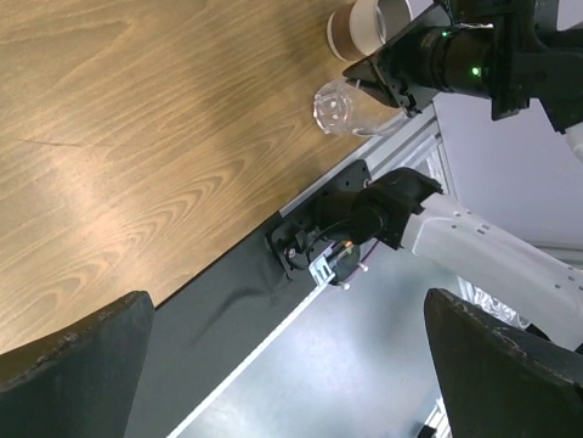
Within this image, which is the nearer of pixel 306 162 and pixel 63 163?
pixel 63 163

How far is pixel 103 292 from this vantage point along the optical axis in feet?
1.44

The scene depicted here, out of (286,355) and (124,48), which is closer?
(124,48)

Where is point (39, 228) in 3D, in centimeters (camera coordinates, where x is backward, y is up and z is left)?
(-40.0, -0.8, 21.4)

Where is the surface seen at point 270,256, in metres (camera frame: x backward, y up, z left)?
(-0.572, -0.045, 0.026)

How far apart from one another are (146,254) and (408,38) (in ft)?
1.07

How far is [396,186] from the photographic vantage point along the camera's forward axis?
52.2 centimetres

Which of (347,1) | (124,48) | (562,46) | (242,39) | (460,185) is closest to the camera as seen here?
(562,46)

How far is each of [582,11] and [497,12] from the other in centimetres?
32.9

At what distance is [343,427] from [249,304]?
0.890 feet

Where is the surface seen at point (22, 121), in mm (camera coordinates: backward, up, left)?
(-389, 80, 220)

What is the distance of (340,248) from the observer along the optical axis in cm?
64.4

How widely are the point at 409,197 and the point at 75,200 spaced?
13.03 inches

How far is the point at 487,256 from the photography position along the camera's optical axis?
1.504ft

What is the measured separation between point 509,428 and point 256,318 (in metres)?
0.48

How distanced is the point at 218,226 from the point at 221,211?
0.02m

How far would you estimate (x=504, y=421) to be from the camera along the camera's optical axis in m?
0.09

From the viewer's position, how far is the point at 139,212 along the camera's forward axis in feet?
1.51

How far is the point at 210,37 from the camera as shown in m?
0.51

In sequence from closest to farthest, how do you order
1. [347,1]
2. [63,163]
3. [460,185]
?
[63,163]
[347,1]
[460,185]

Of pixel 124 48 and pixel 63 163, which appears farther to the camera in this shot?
pixel 124 48

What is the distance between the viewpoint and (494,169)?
0.80m

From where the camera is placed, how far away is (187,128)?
496mm
